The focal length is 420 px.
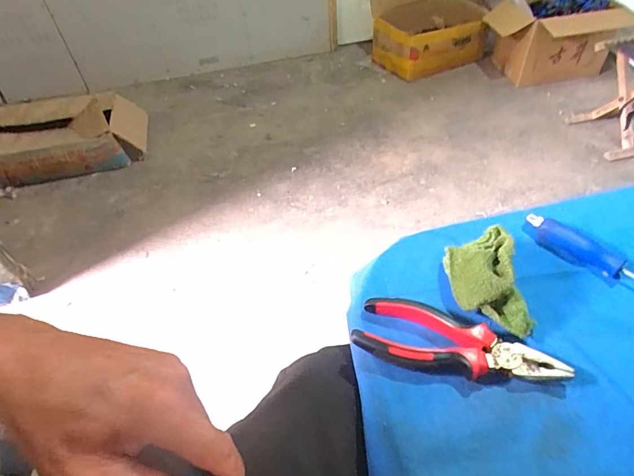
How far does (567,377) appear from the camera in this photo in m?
0.312

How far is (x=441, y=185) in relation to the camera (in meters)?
1.420

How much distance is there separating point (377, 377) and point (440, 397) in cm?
4.9

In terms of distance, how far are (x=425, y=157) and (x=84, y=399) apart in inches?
56.96

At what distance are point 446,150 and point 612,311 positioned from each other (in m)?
1.260

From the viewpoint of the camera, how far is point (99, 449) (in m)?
0.215

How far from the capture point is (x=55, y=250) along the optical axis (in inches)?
53.62

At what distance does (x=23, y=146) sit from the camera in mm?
1518

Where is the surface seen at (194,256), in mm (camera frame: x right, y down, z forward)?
(-381, 59, 1316)

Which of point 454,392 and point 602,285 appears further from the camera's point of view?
point 602,285

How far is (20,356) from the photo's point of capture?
0.224m

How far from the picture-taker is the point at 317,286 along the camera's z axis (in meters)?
1.206

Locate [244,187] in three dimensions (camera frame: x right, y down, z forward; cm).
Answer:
(-25.2, -17.5, 147.0)

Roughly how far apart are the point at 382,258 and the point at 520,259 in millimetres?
130

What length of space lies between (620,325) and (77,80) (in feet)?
7.723

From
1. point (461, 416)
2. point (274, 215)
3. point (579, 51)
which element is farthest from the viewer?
point (579, 51)

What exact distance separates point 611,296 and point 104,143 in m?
1.559

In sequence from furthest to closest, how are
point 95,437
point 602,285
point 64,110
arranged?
point 64,110
point 602,285
point 95,437

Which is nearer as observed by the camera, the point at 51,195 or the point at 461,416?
the point at 461,416

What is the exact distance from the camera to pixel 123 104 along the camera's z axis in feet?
5.266

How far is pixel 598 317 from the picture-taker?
0.356 m

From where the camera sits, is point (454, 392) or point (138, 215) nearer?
point (454, 392)

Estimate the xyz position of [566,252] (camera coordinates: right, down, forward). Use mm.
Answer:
(236, 14, 400)
